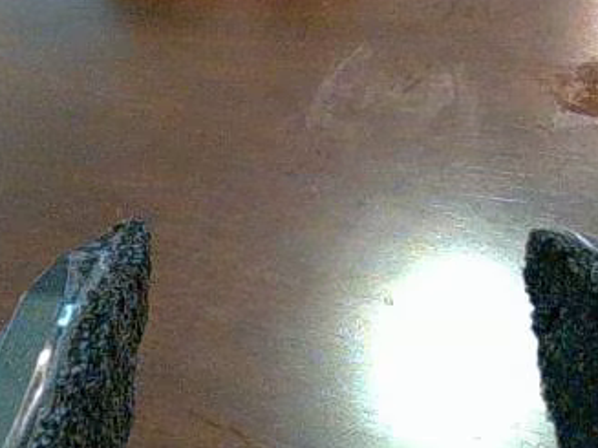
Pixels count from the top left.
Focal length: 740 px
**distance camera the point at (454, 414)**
133 mm.

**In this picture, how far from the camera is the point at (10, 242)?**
172 mm.

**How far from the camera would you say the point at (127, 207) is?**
175 mm.

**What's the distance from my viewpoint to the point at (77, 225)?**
172 mm.

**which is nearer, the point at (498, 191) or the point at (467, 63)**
The point at (498, 191).

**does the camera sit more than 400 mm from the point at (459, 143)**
No.

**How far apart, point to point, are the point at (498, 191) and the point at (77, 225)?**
96 mm.

